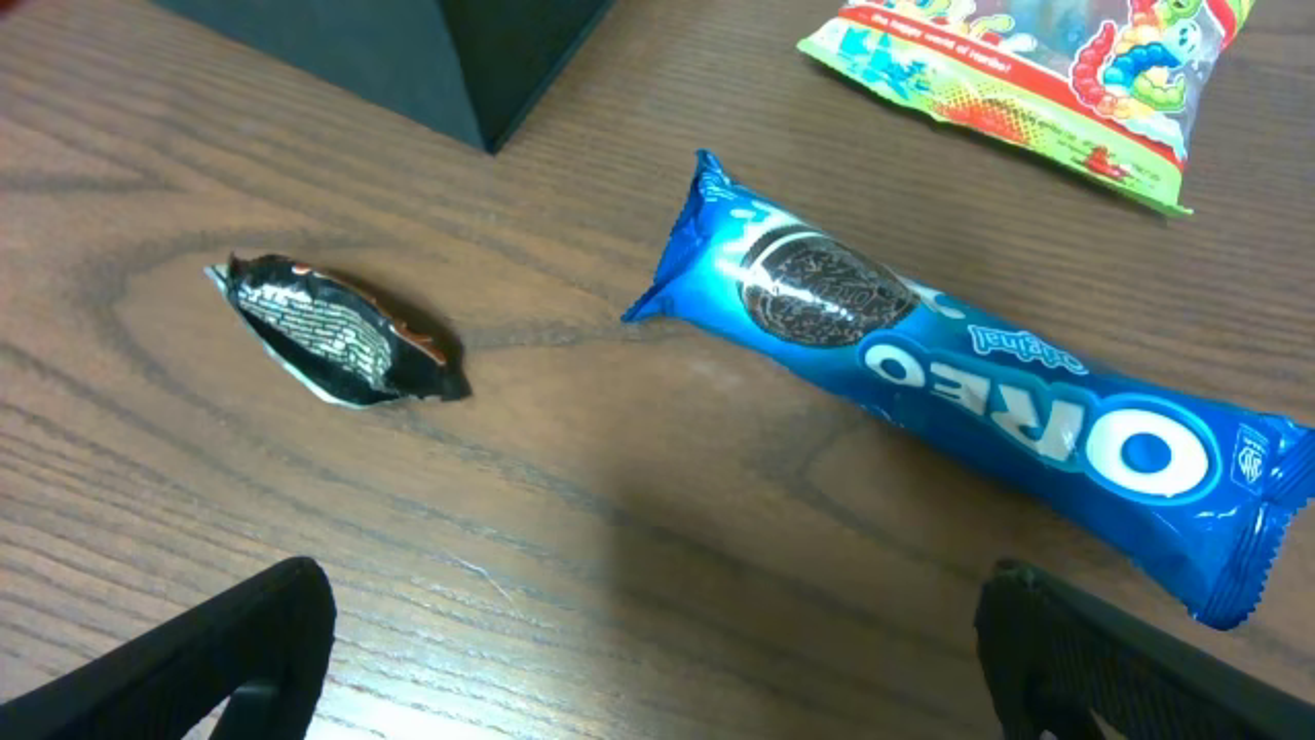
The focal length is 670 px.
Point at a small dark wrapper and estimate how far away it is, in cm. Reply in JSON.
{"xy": [350, 350], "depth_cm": 18.9}
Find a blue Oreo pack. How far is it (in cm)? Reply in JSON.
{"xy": [1180, 471], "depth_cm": 16.1}
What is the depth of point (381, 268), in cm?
22.9
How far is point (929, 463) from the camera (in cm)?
20.4
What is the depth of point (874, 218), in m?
0.237
